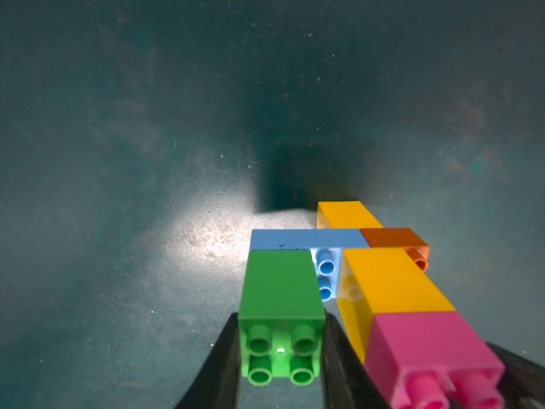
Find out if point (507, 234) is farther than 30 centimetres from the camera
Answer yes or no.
No.
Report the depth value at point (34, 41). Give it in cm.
12.1 centimetres.
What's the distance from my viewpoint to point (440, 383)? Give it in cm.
6.9 centimetres.
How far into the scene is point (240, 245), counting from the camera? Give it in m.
0.172 metres.
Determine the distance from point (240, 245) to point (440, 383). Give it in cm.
12.9 centimetres.
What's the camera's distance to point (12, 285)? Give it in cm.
17.3 centimetres.
